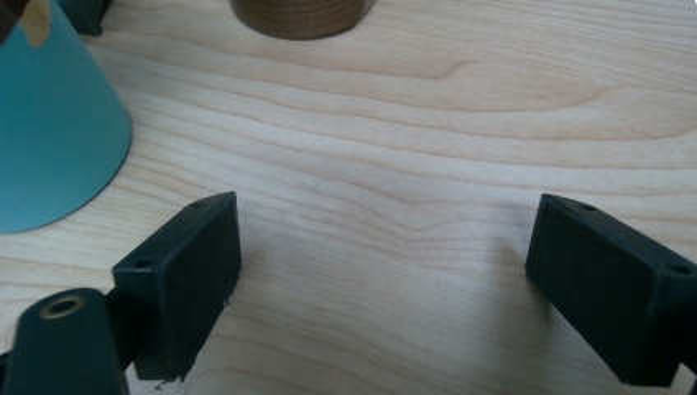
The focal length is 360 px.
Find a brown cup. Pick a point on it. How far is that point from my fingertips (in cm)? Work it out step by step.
Where the fingertips would meet: pixel (376, 218), depth ≈ 11.2 cm
Brown cup: pixel (296, 20), depth ≈ 13.6 cm
Forward = object depth - fingertip depth = 13.6 - 11.2 = 2.4 cm
Right of the fingertips ≈ -2.8 cm
Down from the fingertips ≈ -7.4 cm
Distance = √(forward² + right² + down²) = √(2.4² + (-2.8)² + (-7.4)²) = 8.3 cm
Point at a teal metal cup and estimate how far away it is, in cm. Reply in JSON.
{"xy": [64, 116], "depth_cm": 9.5}
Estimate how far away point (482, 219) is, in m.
0.108
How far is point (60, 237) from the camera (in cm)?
10.7
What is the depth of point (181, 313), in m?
0.063
